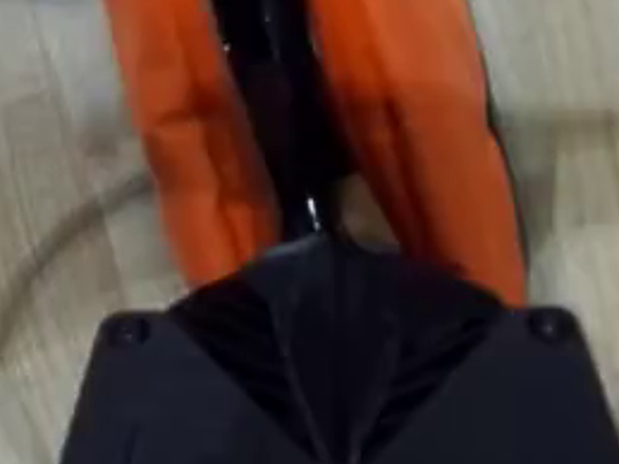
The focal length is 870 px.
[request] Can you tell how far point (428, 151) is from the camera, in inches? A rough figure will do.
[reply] 8 in
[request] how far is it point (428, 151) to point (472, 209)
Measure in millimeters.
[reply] 19 mm
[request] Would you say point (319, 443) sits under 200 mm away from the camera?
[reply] Yes
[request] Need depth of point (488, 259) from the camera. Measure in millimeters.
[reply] 205 mm
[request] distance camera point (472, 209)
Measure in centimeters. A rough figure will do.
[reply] 20 cm
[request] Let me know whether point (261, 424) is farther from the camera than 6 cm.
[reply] Yes
